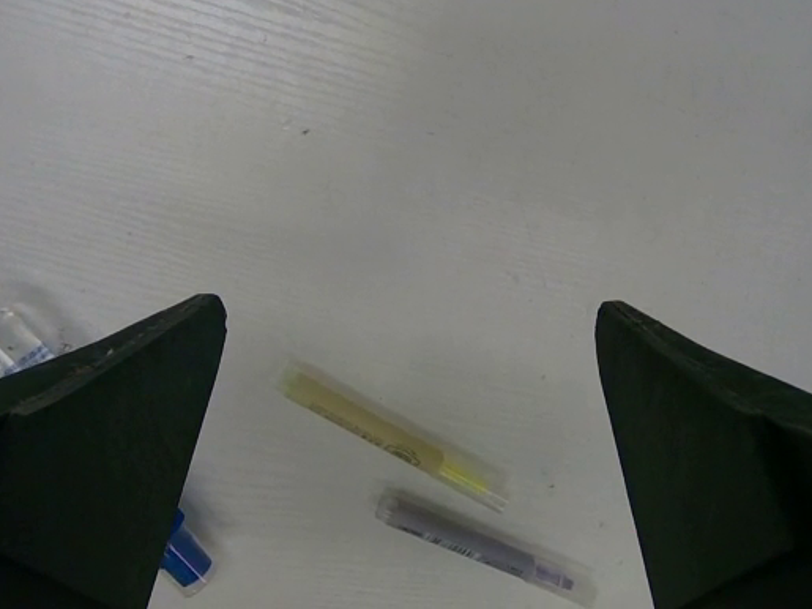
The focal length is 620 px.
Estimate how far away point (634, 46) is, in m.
0.289
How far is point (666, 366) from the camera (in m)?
0.105
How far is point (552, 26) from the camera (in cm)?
27.8
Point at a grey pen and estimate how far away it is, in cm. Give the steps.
Pixel: (483, 546)
Edges: (480, 562), (495, 527)
Apparent span = √((495 - 480)² + (562 - 527)²) = 38 px
Physical span ≈ 1.7 cm
Distance = focal length × physical span / apparent span = 620 × 1.7 / 38 = 27.7 cm
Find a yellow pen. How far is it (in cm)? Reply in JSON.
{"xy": [390, 437], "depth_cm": 27.4}
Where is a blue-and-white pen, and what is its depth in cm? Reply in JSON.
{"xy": [185, 556], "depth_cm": 23.9}
